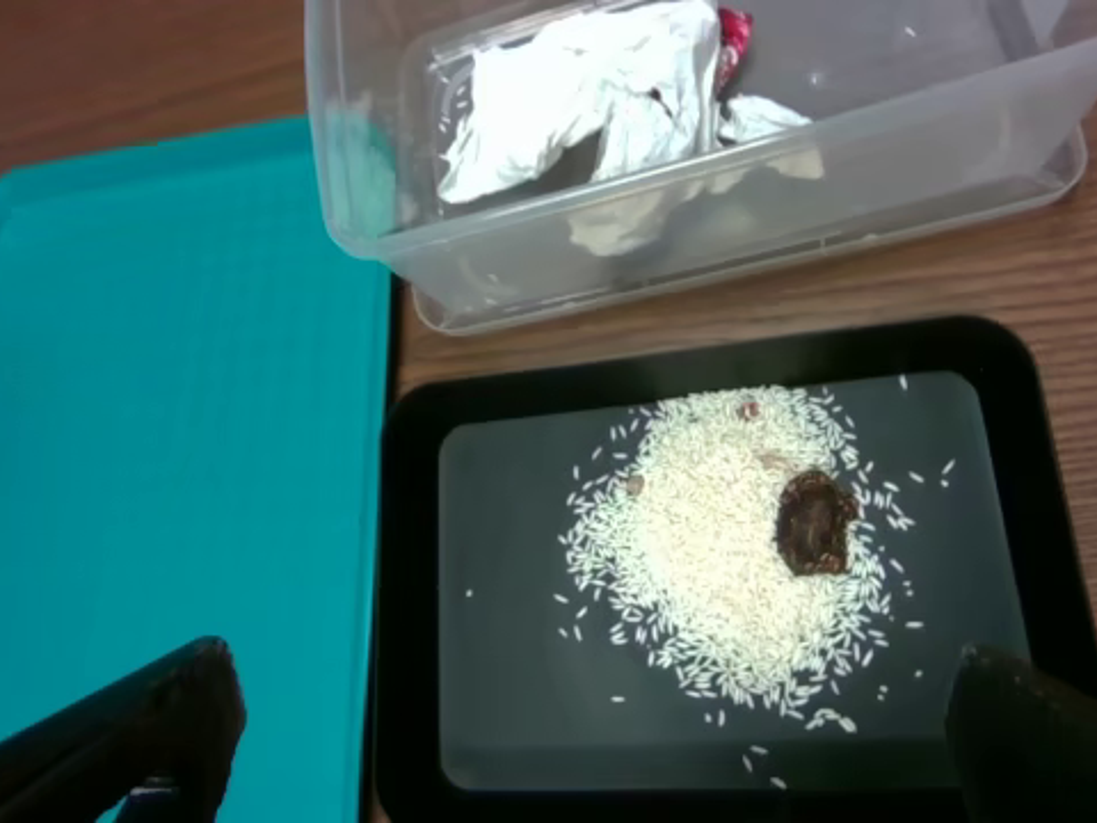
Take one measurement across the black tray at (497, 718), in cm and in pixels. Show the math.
Real size ≈ 27.5 cm
Opposite edges: (379, 575), (1076, 565)
Size in the image = sqrt((1076 - 379)^2 + (575 - 565)^2) = 697 px
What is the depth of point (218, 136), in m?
0.440
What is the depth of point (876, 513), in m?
0.315
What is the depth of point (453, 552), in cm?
35.3
